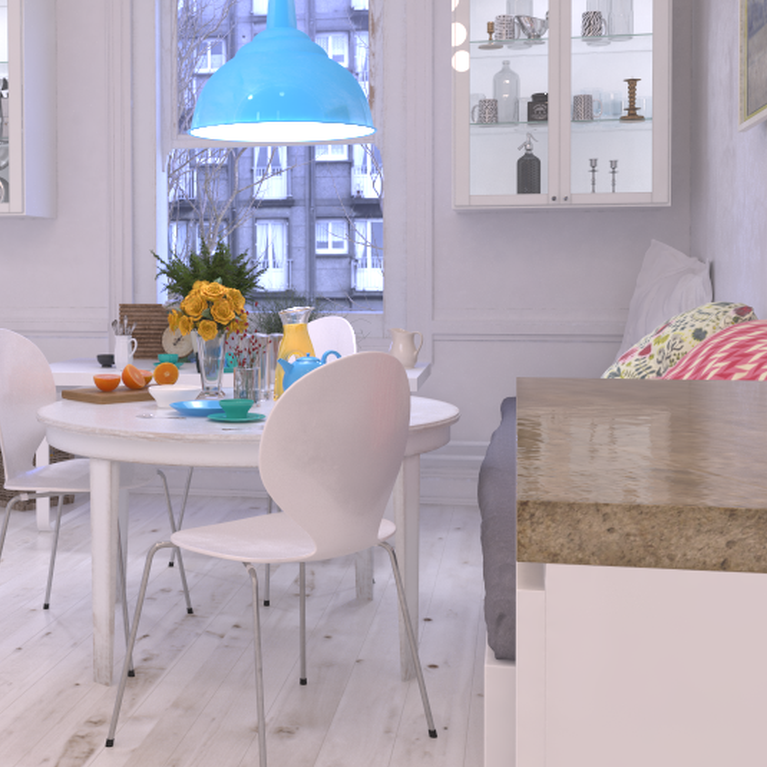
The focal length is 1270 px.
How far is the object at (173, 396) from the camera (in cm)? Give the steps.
Opposite edges: (148, 391), (200, 389)
Real size ≈ 14.3 cm
Size in pixels = sqrt((200 - 148)^2 + (391 - 389)^2) = 52 px
Depth = focal length * real size / size in pixels = 1270 * 14.3 / 52 = 349.2 cm
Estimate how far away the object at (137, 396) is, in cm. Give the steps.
Opposite edges: (61, 397), (197, 394)
Real size ≈ 39.9 cm
Size in pixels = sqrt((197 - 61)^2 + (397 - 394)^2) = 136 px
Depth = focal length * real size / size in pixels = 1270 * 39.9 / 136 = 372.6 cm
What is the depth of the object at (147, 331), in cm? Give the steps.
Opposite edges: (143, 303), (143, 359)
Real size ≈ 23.7 cm
Size in pixels = 359 - 303 = 56 px
Depth = focal length * real size / size in pixels = 1270 * 23.7 / 56 = 537.5 cm
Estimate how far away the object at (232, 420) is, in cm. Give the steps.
Opposite edges: (207, 418), (265, 418)
Real size ≈ 14.6 cm
Size in pixels = 265 - 207 = 58 px
Depth = focal length * real size / size in pixels = 1270 * 14.6 / 58 = 319.7 cm
